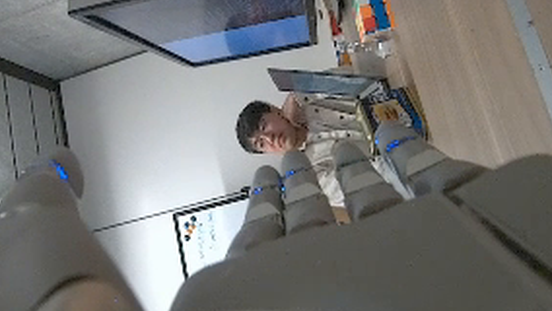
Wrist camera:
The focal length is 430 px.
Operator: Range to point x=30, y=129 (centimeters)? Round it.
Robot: 218 cm
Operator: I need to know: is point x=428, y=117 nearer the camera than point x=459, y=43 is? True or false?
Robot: false
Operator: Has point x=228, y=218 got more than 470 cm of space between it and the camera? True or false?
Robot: false
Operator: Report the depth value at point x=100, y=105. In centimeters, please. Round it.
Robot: 249 cm
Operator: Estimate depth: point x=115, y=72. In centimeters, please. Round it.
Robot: 251 cm
